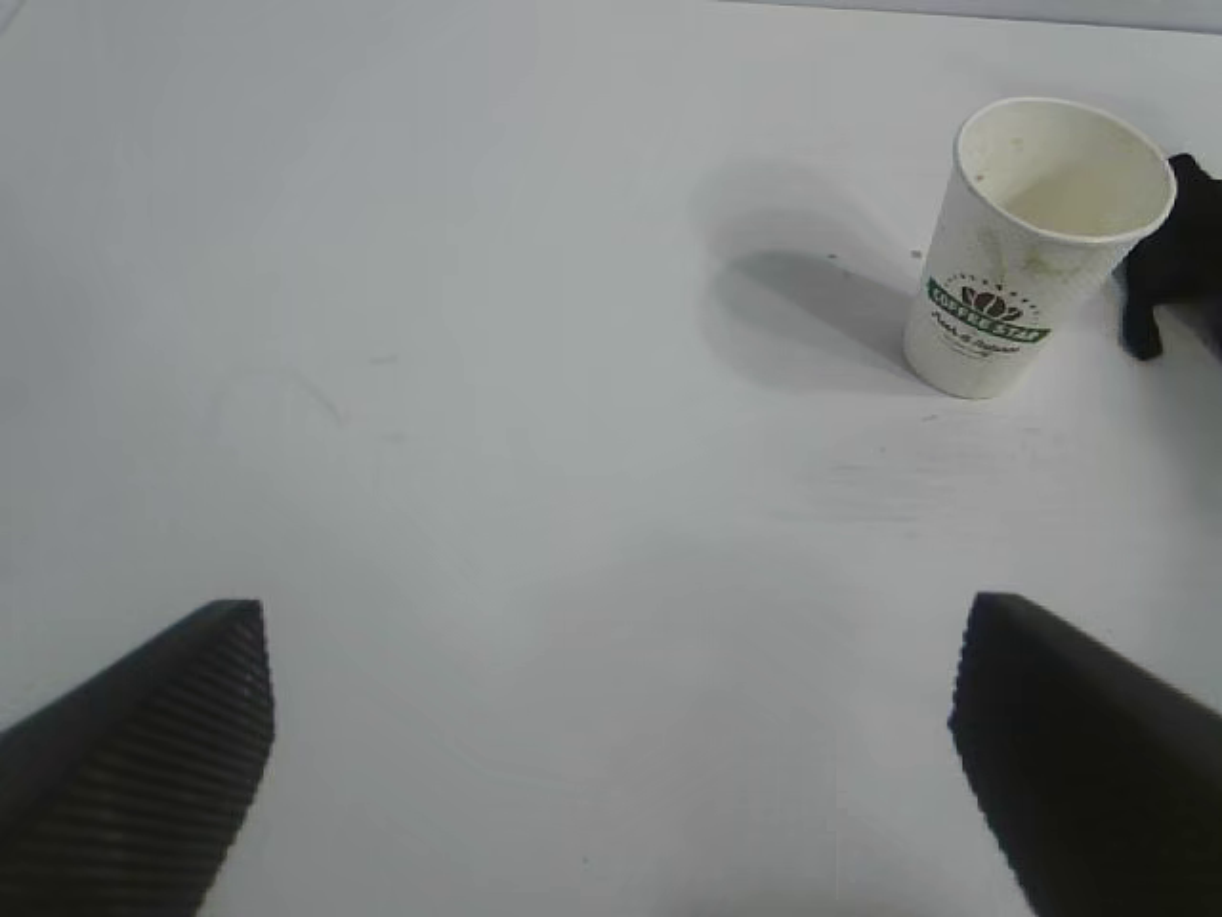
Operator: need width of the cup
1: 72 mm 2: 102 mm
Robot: 1
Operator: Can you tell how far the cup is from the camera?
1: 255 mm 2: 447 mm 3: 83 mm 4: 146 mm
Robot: 2
